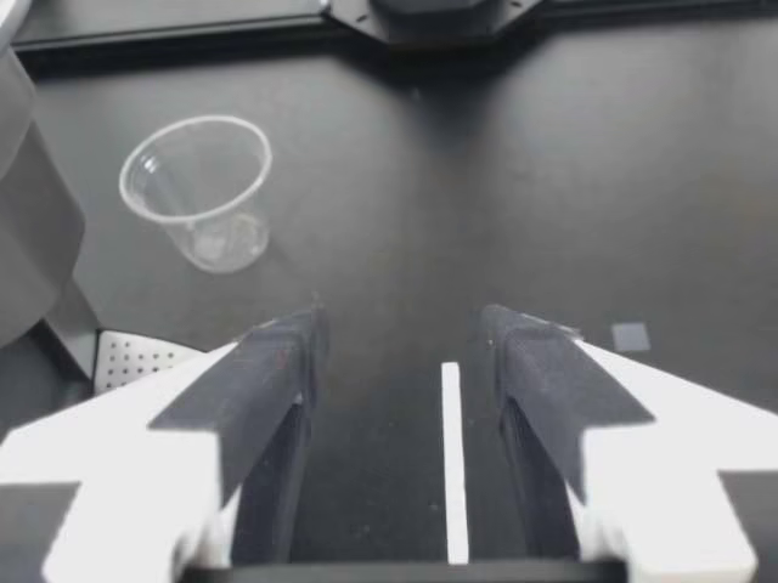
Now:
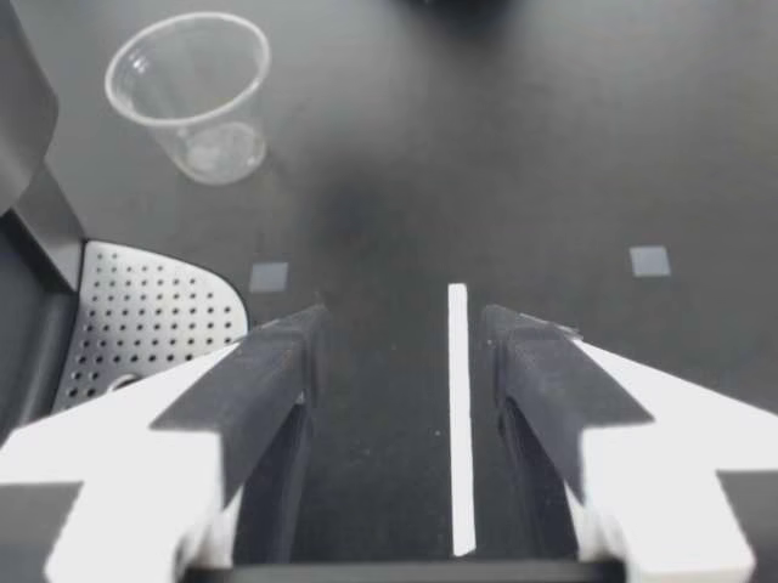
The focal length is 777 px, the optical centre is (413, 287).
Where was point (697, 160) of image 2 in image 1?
[672, 240]
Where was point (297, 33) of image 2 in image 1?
[296, 129]
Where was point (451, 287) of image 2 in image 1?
[444, 365]
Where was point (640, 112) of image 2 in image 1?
[617, 195]
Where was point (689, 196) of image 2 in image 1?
[666, 273]
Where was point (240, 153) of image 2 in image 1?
[244, 243]
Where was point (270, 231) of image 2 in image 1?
[273, 316]
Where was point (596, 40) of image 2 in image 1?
[575, 129]
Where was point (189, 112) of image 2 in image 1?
[196, 206]
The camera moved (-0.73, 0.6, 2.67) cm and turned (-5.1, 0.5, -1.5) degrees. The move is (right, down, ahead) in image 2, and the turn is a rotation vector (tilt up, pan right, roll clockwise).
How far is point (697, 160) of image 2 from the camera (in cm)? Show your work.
In image 1: (672, 240)
Lens distortion: small
With the camera's turn undone = (672, 240) rotated by (5.1, -0.5, 1.5) degrees = (669, 177)
Parallax in x = 669 - 697 = -28 px
Pixels from centre = 669 - 413 = 256 px
Depth = (focal length * move right - pixels from centre * move ahead) / parallax = (777 * (-0.73) - 256 * 2.67) / (-28) = (-567.21 - 683.52) / (-28) = -1250.73 / (-28) = 44.7 cm
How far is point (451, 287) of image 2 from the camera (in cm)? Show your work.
In image 1: (444, 365)
Lens distortion: small
With the camera's turn undone = (444, 365) rotated by (5.1, -0.5, 1.5) degrees = (436, 296)
Parallax in x = 436 - 451 = -15 px
Pixels from centre = 436 - 413 = 23 px
Depth = (focal length * move right - pixels from centre * move ahead) / parallax = (777 * (-0.73) - 23 * 2.67) / (-15) = (-567.21 - 61.41) / (-15) = -628.62 / (-15) = 41.9 cm
